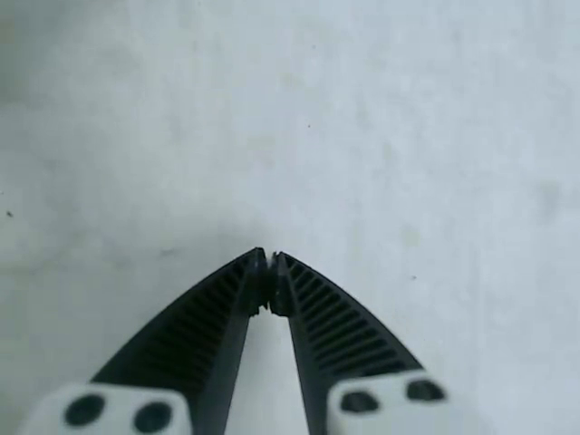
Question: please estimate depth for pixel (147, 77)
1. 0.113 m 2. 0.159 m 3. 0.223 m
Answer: 2

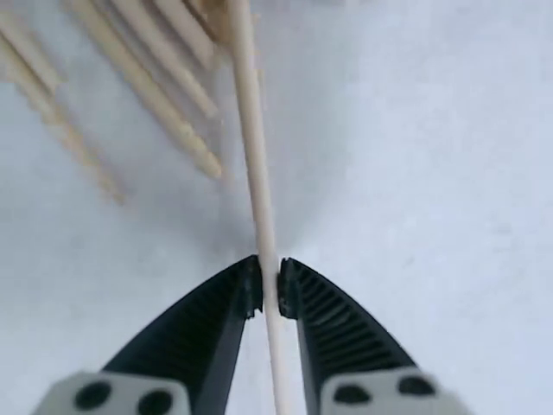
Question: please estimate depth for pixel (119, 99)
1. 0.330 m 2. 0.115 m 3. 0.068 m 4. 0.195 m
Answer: 2

